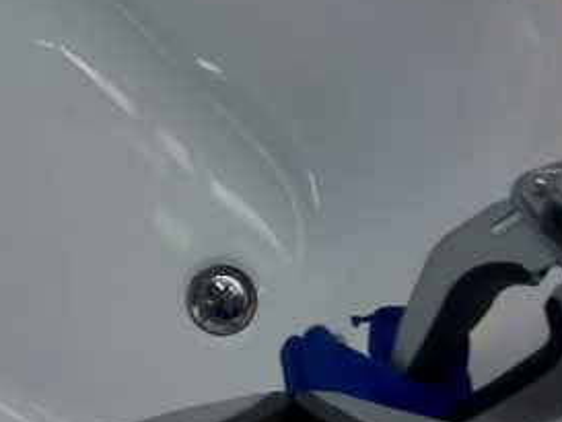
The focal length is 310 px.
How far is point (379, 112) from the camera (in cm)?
27.1
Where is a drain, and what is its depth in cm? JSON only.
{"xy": [221, 299], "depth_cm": 28.7}
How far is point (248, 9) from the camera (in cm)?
25.5
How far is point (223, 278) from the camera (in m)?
0.291
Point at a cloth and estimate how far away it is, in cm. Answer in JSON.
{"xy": [344, 369], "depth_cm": 14.5}
